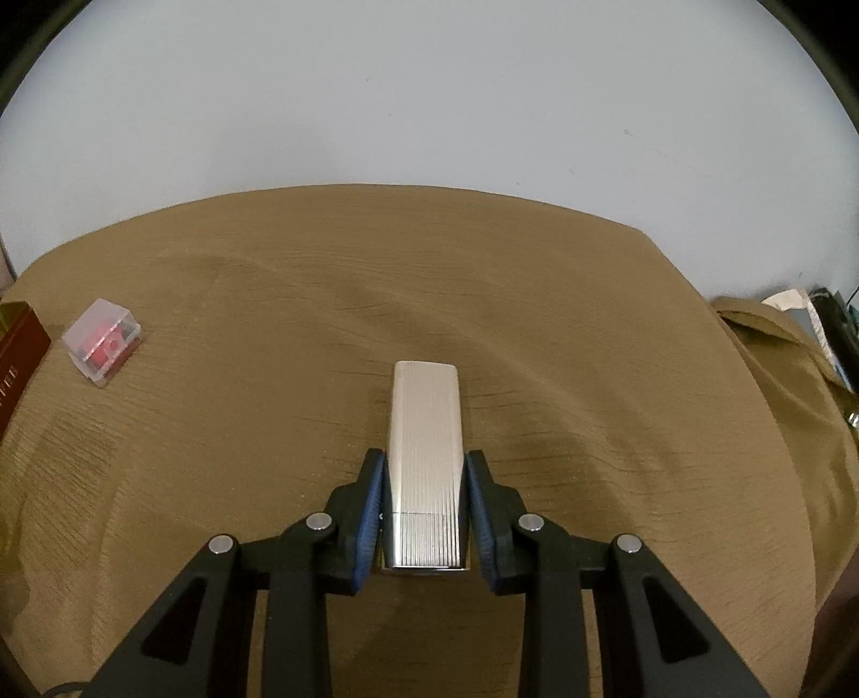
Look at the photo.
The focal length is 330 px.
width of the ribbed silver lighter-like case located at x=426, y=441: 2.6 cm
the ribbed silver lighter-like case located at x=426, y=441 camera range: 11.4 cm
